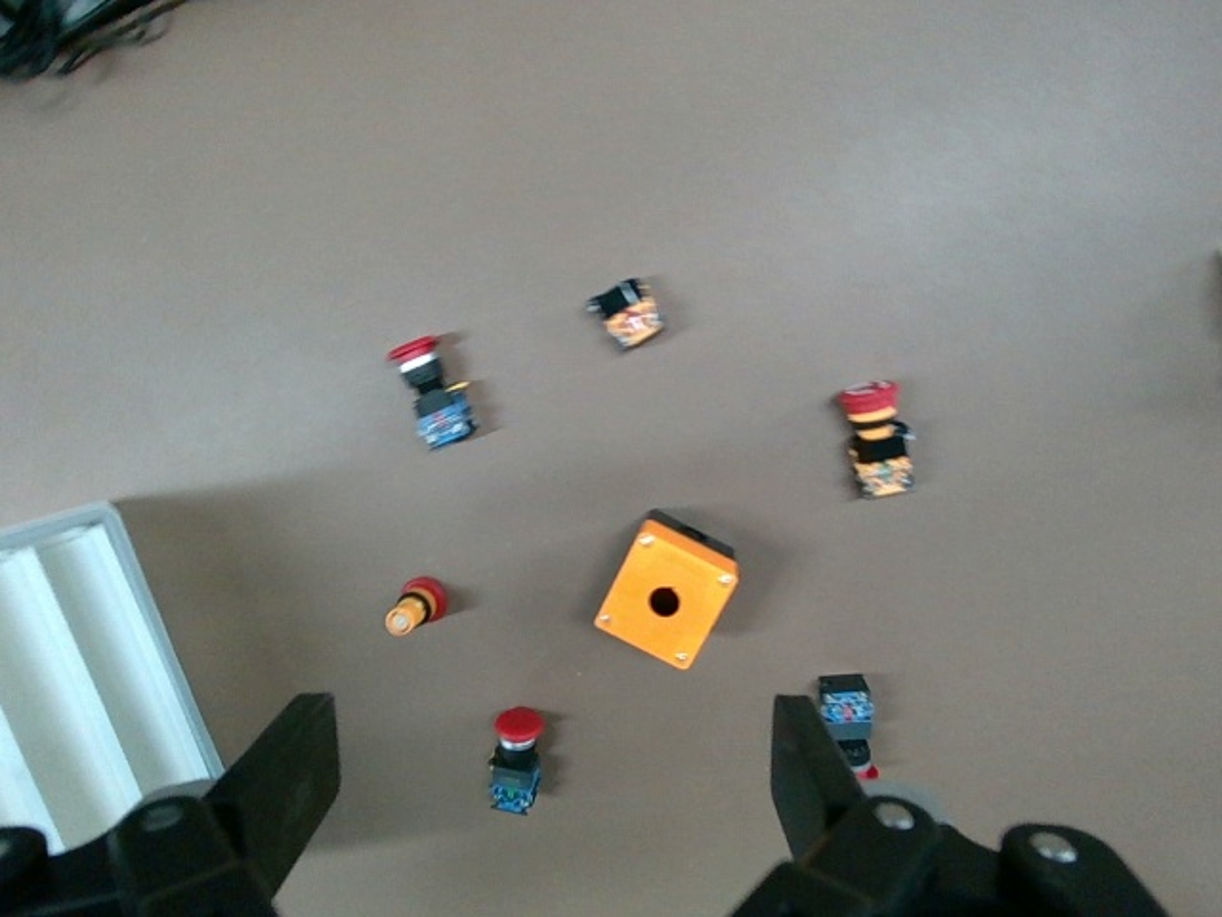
Q1. I need the length of the red-capped push button at (516,757). Answer in a sentence.
A1. Lengthwise, the red-capped push button at (516,757) comes in at around 3 inches.

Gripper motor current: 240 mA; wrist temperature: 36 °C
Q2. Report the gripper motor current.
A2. The gripper motor current is 240 mA.

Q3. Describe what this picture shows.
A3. A black two-fingered gripper is above a grey-beige surface scattered with red-capped push-button parts and an orange box with a round hole, with part of a white tray at the left.

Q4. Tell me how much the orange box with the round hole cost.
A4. Can't tell from the photo.

Q5. Let me know whether the red-capped push button at (516,757) exceeds 1 inch in width. Reply YES or NO.
A5. YES

Q6. Estimate the camera's range to the red-capped push button at (516,757). Answer in a sentence.
A6. The estimated depth of the red-capped push button at (516,757) from the camera is 23 inches.

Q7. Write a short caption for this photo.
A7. Push-button parts scattered below a gripper

